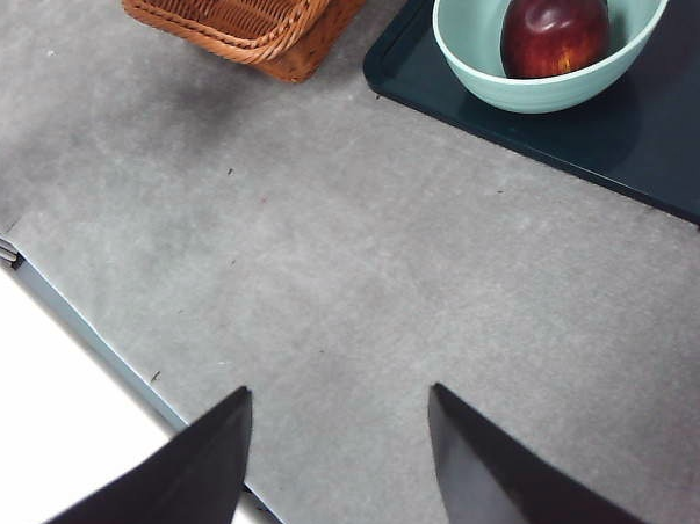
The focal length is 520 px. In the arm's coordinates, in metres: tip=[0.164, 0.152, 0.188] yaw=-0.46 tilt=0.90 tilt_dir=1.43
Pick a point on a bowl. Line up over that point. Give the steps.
Bowl: pixel (466, 23)
Where the gripper would land: (462, 477)
Gap right in the image ≈ 0.037 m
Gap up in the image ≈ 0.256 m
Image right, in the arm's axes = (cos(yaw), sin(yaw)) = (cos(-0.46), sin(-0.46)) = (0.896, -0.444)
Image up, in the arm's axes = (-sin(yaw), cos(yaw)) = (0.444, 0.896)
Move = gap right × image right + gap up × image up = 0.037 × (0.896, -0.444) + 0.256 × (0.444, 0.896) = (0.147, 0.213) m
Target = tip + move = (0.164, 0.152) + (0.147, 0.213) = (0.311, 0.365) m
Distance to move = √(0.147² + 0.213²) = 0.259 m
Lined up before the move (within 0.02 m)? 0.259 ≥ 0.02, so no
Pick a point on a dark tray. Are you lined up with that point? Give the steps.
Dark tray: pixel (632, 139)
Where the gripper would land: (462, 477)
Gap right in the image ≈ 0.114 m
Gap up in the image ≈ 0.175 m
Image right, in the arm's axes = (cos(yaw), sin(yaw)) = (cos(-0.46), sin(-0.46)) = (0.896, -0.444)
Image up, in the arm's axes = (-sin(yaw), cos(yaw)) = (0.444, 0.896)
Move = gap right × image right + gap up × image up = 0.114 × (0.896, -0.444) + 0.175 × (0.444, 0.896) = (0.180, 0.106) m
Target = tip + move = (0.164, 0.152) + (0.180, 0.106) = (0.344, 0.258) m
Distance to move = √(0.180² + 0.106²) = 0.209 m
Lined up (within 0.02 m)? 0.209 ≥ 0.02, so no
